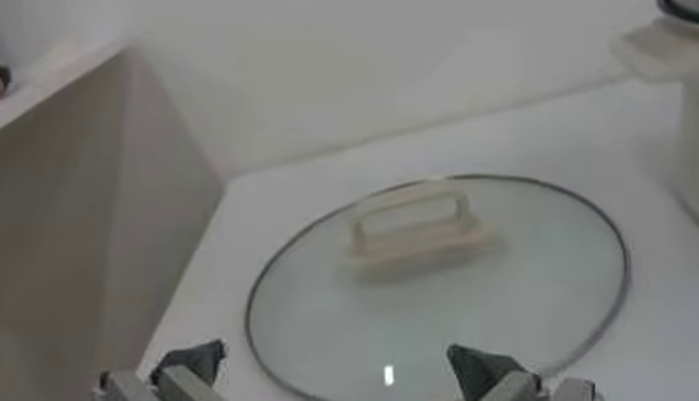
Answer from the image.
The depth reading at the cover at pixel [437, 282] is 42.2 cm.
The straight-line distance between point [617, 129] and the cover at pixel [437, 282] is 26.0 cm.
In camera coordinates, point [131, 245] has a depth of 78.3 cm.
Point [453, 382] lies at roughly 33.7 cm from the camera.
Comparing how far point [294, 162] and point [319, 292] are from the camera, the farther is point [294, 162].
